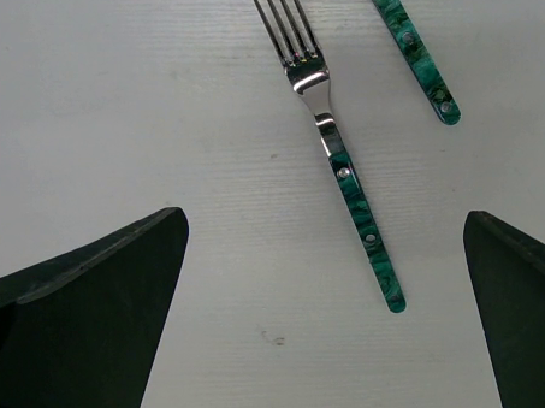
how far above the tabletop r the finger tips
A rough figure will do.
138 millimeters
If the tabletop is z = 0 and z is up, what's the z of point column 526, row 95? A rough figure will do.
0 millimeters
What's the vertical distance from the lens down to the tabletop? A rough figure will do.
278 millimeters
